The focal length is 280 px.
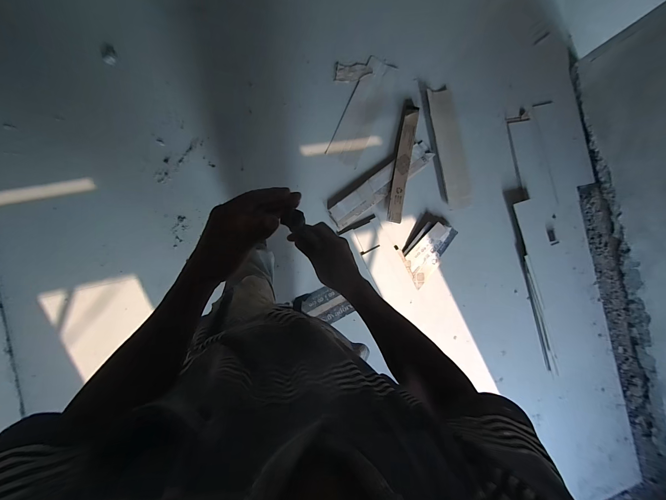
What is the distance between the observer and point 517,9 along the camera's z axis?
5.536ft

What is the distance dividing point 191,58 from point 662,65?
7.027ft

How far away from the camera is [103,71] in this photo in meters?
1.227

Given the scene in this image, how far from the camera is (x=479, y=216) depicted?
1.567m

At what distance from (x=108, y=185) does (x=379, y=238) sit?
1.212 metres

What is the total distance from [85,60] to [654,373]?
10.946ft

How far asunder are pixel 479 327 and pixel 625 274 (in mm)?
907

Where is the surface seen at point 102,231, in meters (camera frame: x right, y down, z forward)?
(-0.967, -0.079, 1.195)

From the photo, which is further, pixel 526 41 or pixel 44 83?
pixel 526 41

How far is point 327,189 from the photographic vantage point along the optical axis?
4.496 ft

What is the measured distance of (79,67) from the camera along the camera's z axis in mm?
1219

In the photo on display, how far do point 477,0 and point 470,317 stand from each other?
1.897 m

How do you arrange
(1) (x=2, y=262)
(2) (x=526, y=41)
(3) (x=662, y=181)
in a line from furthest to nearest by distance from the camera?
(2) (x=526, y=41)
(3) (x=662, y=181)
(1) (x=2, y=262)

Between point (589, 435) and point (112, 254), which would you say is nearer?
point (112, 254)

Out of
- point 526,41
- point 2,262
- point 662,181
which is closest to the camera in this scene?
point 2,262

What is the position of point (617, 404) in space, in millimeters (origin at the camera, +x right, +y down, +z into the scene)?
(1666, 907, 1666)

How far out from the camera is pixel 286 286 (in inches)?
50.73

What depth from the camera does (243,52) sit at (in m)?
1.351

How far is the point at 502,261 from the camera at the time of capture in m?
1.543

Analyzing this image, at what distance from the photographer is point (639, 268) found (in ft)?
5.125

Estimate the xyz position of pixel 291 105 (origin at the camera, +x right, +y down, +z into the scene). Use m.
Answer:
(-0.200, -0.700, 1.377)

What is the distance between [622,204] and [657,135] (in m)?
0.374
